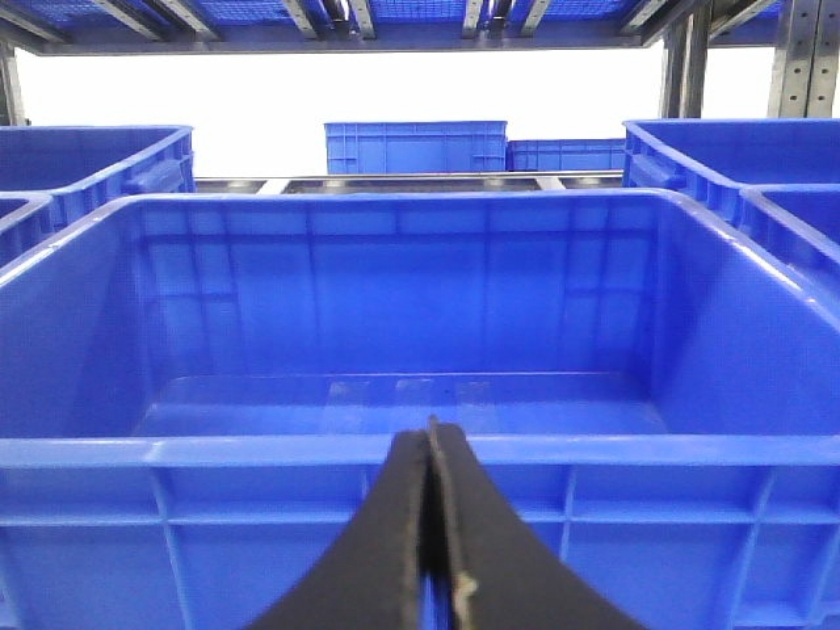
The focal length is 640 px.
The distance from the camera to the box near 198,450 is 0.209 m.
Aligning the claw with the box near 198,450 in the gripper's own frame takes 0.073 m left and 0.048 m down.
